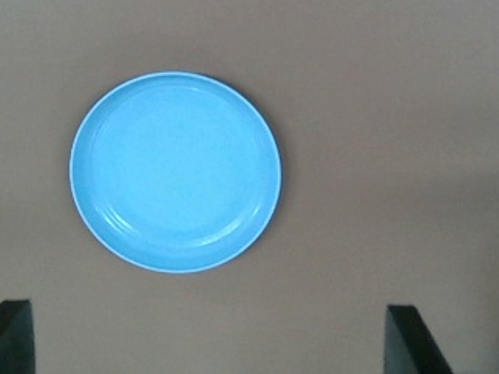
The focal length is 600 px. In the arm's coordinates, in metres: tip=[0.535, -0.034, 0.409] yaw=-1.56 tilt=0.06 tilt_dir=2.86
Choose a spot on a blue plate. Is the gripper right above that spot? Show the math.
Blue plate: at (176, 164)
Going straight down, the gripper lands at: (246, 88)
Gap right in the image ≈ -0.068 m
Gap up in the image ≈ -0.072 m
Image right, in the arm's axes = (cos(yaw), sin(yaw)) = (cos(-1.56), sin(-1.56)) = (0.011, -1.000)
Image up, in the arm's axes = (-sin(yaw), cos(yaw)) = (1.000, 0.011)
Move = gap right × image right + gap up × image up = -0.068 × (0.011, -1.000) + (-0.072) × (1.000, 0.011) = (-0.073, 0.067) m
New position = tip + move = (0.535, -0.034) + (-0.073, 0.067) = (0.462, 0.033) m
Distance to move = √((-0.073)² + 0.067²) = 0.099 m
Lined up (within 0.02 m)? 0.099 ≥ 0.02, so no
